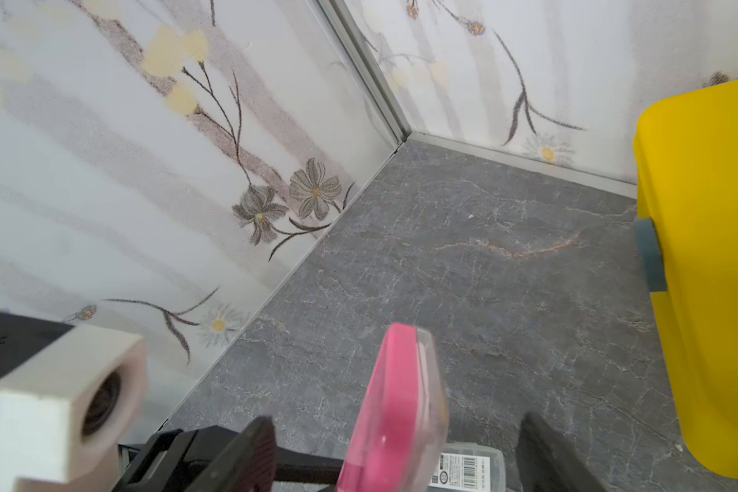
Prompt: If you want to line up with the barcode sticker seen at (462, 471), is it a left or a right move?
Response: right

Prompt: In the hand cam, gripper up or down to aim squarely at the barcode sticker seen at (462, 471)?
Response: down

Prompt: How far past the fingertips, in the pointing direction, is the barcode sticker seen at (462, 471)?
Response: 117 millimeters

